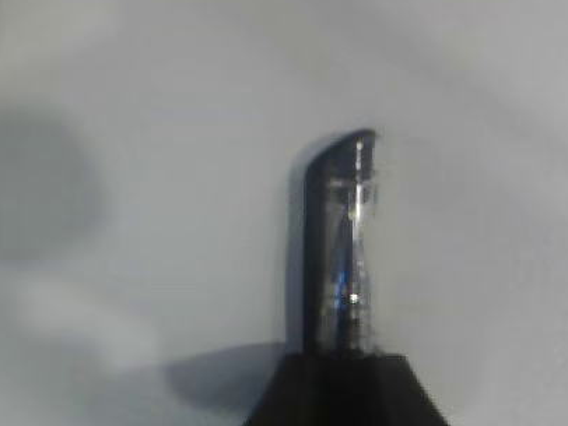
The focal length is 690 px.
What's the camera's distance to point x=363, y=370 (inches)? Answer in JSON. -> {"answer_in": 4.5}
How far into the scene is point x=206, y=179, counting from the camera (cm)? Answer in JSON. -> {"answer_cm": 12.3}
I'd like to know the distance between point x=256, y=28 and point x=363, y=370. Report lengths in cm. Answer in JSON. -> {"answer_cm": 6.2}
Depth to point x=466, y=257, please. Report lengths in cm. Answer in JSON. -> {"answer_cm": 11.9}
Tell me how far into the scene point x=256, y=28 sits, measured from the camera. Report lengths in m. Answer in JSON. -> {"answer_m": 0.121}
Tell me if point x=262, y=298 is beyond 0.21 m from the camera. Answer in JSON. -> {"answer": false}
